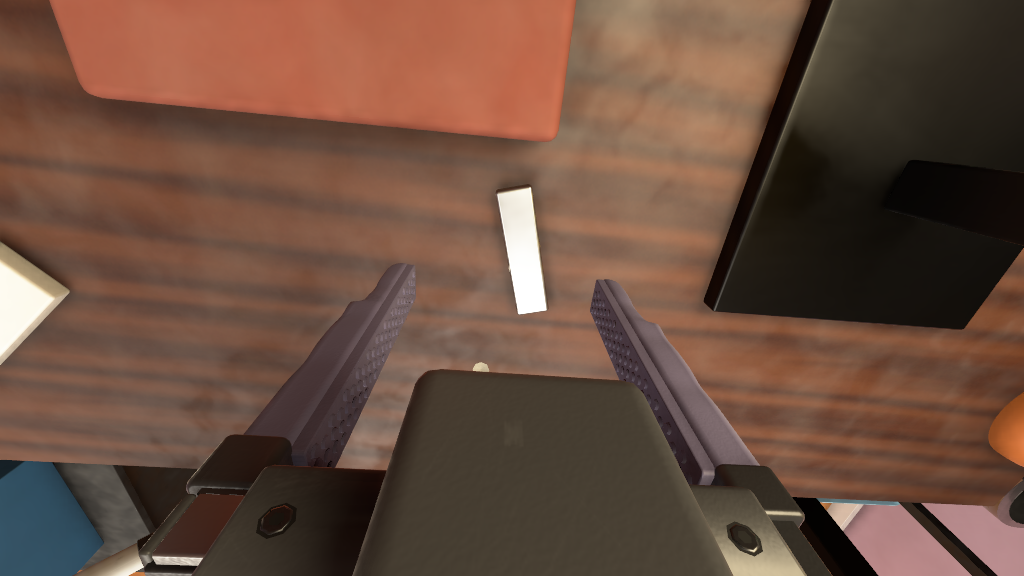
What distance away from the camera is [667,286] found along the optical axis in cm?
25.1

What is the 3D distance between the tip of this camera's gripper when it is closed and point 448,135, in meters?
0.100

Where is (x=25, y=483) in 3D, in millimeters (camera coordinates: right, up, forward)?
(-881, -354, 666)

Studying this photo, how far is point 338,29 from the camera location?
0.156 metres

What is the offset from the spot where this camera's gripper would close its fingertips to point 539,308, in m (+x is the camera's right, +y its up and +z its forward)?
(0.022, -0.014, 0.079)

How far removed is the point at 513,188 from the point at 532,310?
0.082 m

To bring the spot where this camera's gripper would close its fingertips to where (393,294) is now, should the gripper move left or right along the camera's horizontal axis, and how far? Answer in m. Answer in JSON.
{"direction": "left", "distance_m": 0.041}

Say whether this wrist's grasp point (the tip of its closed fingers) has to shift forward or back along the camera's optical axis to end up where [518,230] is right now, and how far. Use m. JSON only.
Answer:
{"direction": "forward", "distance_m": 0.055}

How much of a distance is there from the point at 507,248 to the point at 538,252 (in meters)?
0.020

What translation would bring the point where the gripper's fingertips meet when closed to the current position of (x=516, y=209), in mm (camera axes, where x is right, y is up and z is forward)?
(6, 47, 50)

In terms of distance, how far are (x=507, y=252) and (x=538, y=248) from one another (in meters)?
0.020

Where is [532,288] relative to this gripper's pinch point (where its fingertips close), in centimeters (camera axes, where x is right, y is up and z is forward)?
(1.6, 0.0, 7.3)

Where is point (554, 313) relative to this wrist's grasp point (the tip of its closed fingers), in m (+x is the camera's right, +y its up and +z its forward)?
(0.033, -0.018, 0.090)

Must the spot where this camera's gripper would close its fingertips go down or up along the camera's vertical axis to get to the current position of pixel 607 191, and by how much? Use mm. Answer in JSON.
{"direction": "up", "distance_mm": 59}

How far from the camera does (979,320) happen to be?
0.878ft

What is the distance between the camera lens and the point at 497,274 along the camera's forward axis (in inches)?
9.66

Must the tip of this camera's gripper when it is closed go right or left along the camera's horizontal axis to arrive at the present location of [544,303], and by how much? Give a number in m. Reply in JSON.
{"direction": "right", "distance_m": 0.025}

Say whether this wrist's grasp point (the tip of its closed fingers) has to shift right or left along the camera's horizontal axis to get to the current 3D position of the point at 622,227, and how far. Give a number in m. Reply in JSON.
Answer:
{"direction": "right", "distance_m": 0.073}

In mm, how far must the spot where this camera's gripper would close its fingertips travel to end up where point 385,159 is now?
111

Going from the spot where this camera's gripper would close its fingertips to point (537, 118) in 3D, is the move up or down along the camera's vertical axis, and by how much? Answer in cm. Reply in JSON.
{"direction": "up", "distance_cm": 8.0}
